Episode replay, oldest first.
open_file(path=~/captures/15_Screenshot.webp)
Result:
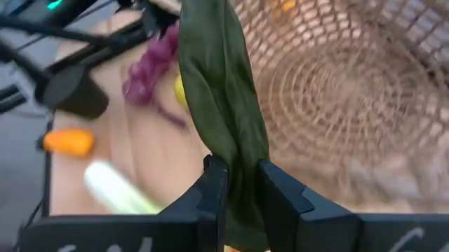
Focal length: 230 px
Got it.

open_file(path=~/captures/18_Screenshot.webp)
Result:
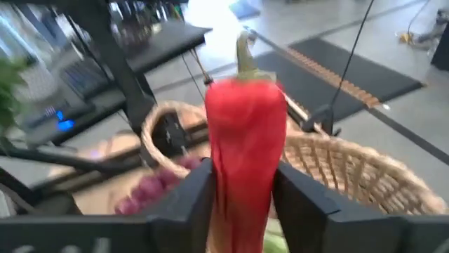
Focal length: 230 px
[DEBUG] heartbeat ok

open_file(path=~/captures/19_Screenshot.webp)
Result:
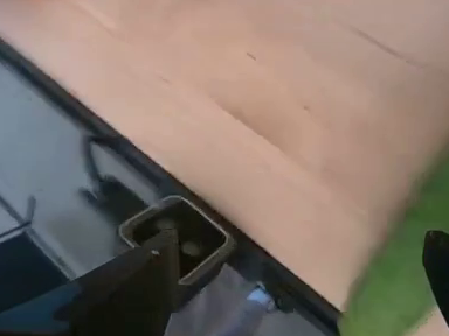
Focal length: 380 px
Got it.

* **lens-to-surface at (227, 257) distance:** 190 mm
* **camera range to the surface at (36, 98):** 288 mm
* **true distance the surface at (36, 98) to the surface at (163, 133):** 121 mm
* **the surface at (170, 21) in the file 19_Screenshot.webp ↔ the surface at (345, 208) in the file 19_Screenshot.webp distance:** 126 mm
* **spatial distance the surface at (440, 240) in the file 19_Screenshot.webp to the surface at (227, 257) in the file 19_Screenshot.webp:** 114 mm
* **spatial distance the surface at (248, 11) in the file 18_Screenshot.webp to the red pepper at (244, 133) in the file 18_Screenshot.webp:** 4340 mm
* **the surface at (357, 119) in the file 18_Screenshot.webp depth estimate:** 1649 mm
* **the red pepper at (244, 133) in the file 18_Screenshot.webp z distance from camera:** 77 mm
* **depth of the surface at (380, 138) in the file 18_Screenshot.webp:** 1479 mm
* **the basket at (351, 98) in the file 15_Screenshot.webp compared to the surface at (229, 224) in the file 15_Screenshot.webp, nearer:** the surface at (229, 224) in the file 15_Screenshot.webp
